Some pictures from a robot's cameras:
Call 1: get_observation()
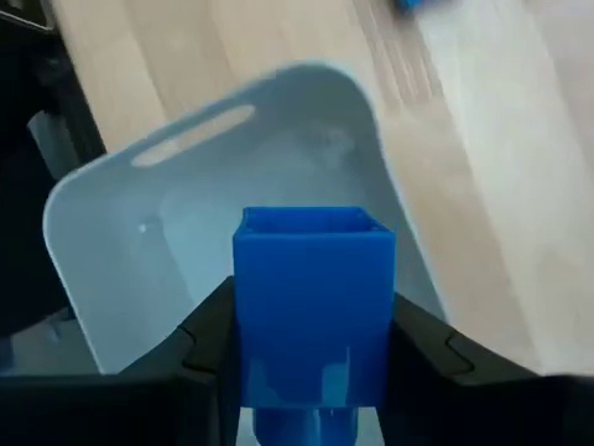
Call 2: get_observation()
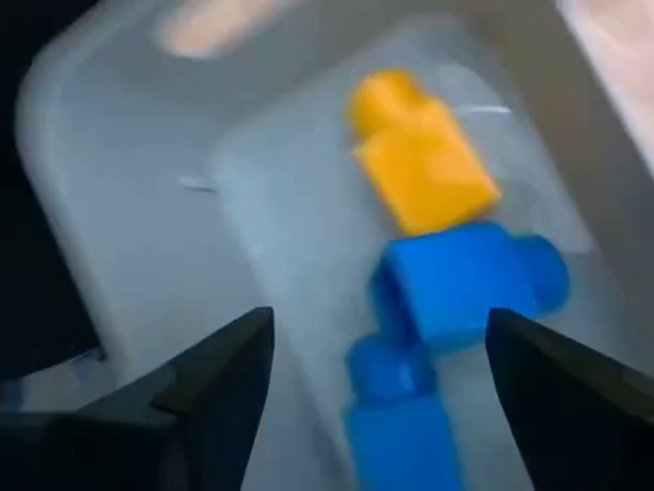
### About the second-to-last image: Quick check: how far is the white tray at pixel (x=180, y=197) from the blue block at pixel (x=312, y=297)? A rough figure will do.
They're about 17 centimeters apart.

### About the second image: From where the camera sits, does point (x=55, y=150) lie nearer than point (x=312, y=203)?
yes

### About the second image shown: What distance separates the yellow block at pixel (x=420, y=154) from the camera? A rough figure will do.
About 14 centimeters from the camera.

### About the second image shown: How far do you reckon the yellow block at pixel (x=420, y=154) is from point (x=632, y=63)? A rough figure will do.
I'd say 9 centimeters.

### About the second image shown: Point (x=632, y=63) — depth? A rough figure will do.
15 centimeters or so.

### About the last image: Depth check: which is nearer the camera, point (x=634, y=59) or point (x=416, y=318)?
That's point (x=416, y=318).

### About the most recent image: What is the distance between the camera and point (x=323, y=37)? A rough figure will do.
Somewhere near 16 centimeters.

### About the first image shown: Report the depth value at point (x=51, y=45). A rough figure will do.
Close to 24 centimeters.

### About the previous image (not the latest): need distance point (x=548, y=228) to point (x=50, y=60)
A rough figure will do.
Around 29 centimeters, point to point.

